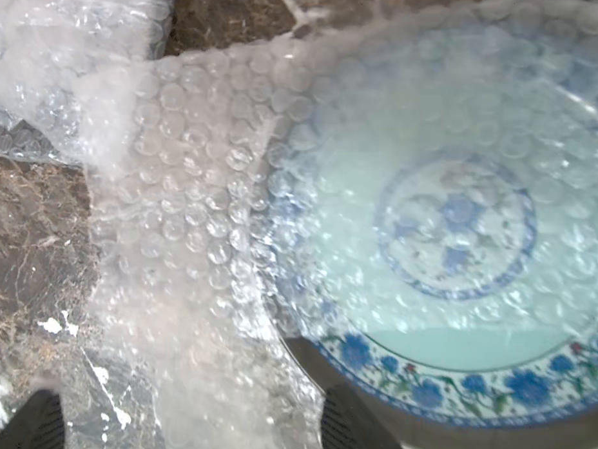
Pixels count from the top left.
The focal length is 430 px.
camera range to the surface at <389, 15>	17.7 centimetres
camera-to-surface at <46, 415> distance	8.2 centimetres
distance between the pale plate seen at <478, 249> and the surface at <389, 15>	9.1 centimetres
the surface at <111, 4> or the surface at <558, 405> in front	the surface at <111, 4>
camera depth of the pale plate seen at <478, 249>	18.9 centimetres
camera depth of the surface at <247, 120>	18.8 centimetres
